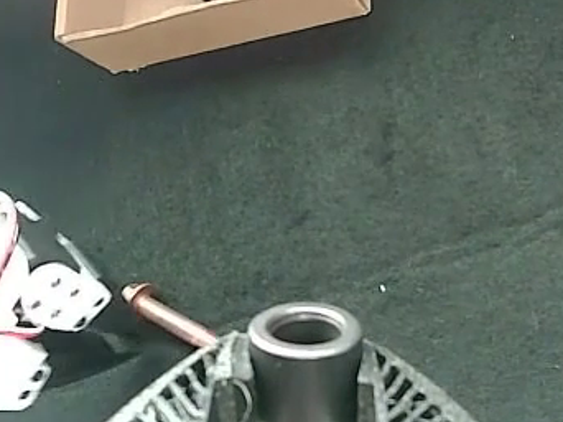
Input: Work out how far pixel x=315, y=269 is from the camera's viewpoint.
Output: 32.4 cm
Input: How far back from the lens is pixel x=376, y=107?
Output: 33.1 cm
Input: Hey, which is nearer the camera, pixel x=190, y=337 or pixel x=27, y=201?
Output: Pixel x=190, y=337
